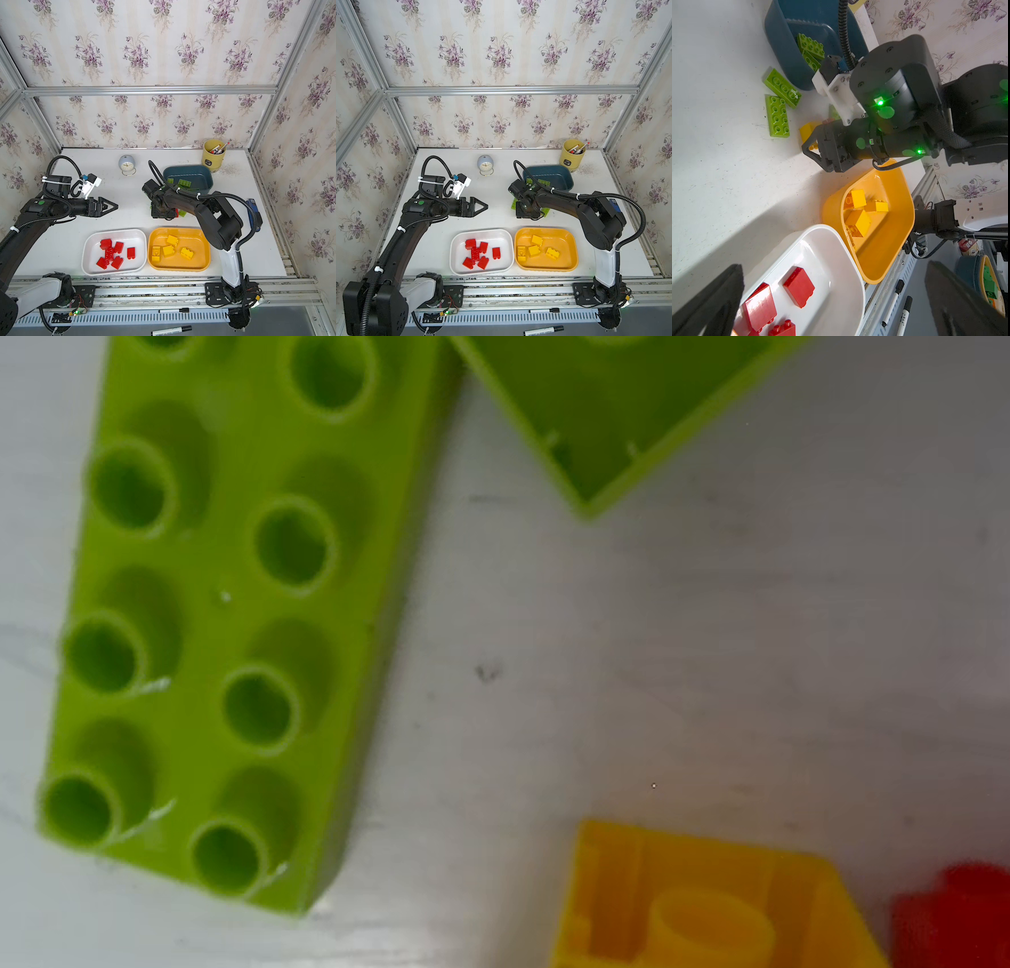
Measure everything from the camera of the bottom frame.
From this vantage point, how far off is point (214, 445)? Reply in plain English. Approximately 8 centimetres.
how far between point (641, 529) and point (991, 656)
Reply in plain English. 4 centimetres or so.
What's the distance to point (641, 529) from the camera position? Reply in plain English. 9 centimetres from the camera.
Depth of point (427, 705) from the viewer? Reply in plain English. 10 centimetres, roughly.
